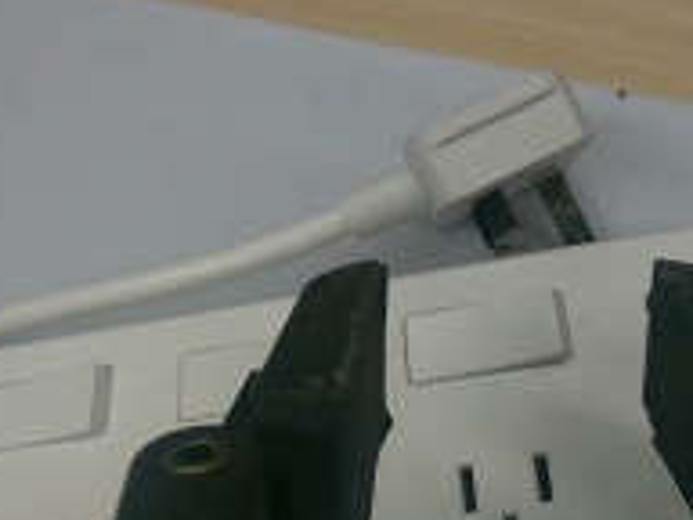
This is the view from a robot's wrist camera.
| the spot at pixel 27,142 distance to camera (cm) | 23 |
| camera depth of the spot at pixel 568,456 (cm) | 12 |
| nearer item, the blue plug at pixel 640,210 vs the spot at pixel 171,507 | not visible |
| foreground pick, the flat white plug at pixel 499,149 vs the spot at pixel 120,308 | flat white plug at pixel 499,149 |
